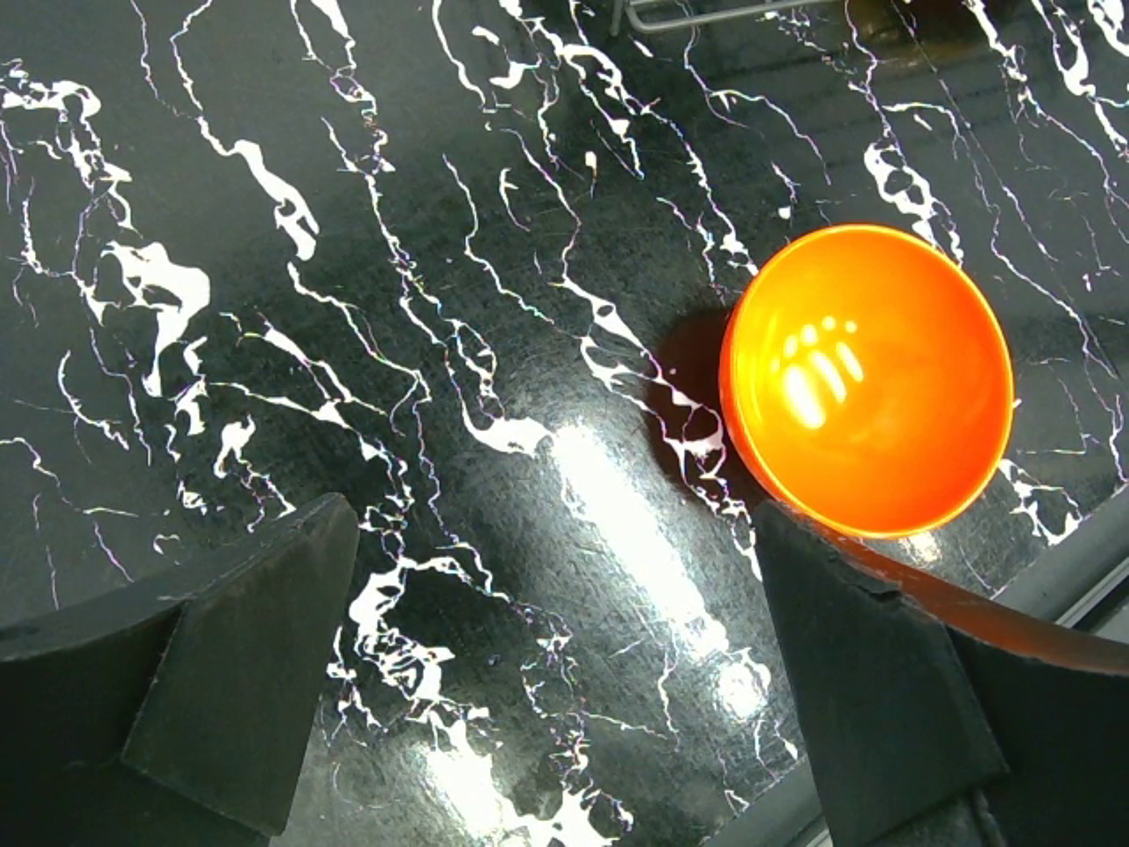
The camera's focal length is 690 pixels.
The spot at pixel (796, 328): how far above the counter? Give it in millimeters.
28
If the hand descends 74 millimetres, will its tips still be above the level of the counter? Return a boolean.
True.
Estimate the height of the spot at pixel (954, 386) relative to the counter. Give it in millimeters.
43
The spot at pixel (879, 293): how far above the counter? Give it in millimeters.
39
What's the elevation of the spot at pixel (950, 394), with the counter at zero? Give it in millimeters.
42
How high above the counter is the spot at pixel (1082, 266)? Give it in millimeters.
0
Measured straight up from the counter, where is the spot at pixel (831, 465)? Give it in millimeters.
30
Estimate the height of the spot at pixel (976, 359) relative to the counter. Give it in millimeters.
49
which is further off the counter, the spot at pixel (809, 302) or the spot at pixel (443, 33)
spot at pixel (809, 302)
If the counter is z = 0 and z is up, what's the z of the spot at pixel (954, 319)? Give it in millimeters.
48
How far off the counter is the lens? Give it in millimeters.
267
